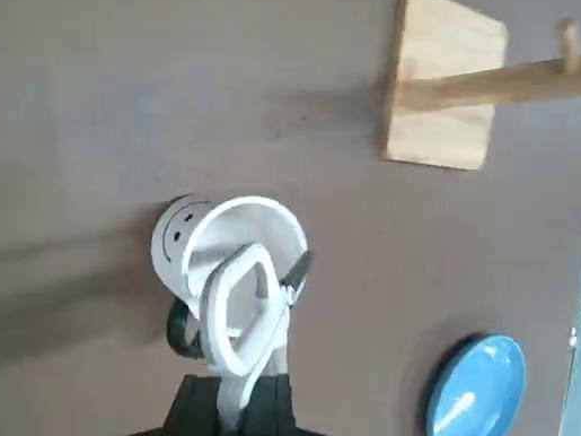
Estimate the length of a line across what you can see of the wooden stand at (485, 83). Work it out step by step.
Physical span ≈ 15.8 cm
Edges: (390, 71), (575, 95)
Apparent span = √((575 - 390)² + (95 - 71)²) = 187 px
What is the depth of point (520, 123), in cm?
54.9
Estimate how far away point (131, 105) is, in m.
0.319
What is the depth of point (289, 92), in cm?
38.0
